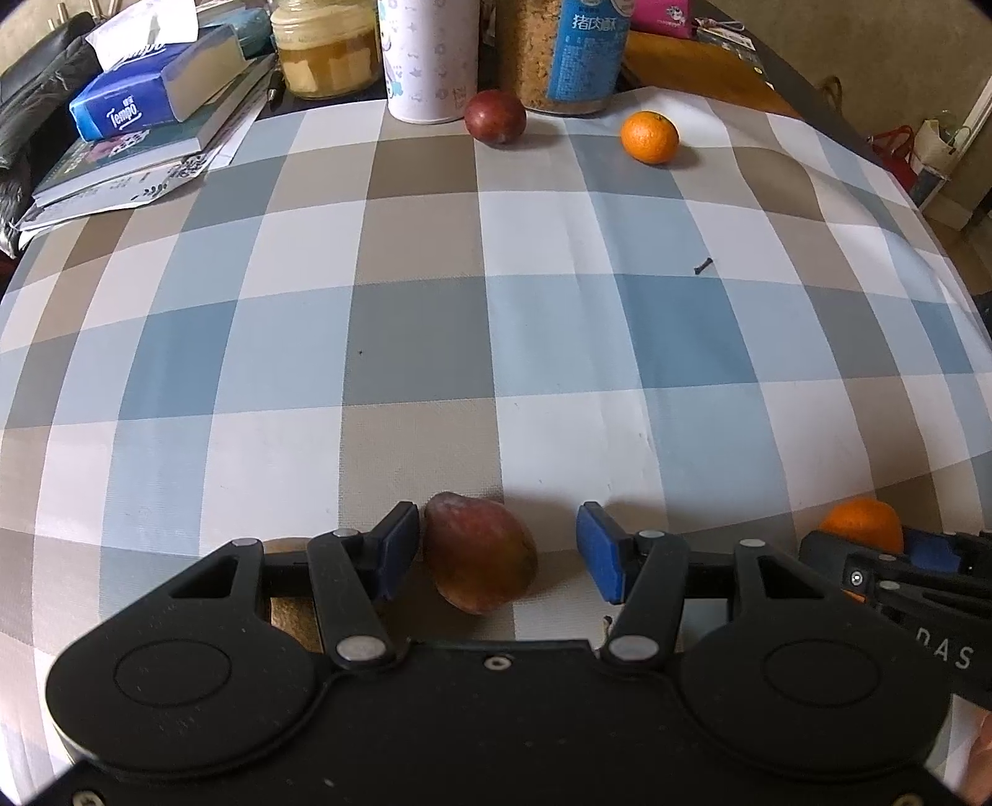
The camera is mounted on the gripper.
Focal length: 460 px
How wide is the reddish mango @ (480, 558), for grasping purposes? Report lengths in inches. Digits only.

1.4

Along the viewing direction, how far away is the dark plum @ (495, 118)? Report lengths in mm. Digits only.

241

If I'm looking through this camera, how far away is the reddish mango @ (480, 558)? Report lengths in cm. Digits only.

13.4

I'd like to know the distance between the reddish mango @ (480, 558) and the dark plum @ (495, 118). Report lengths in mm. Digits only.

244

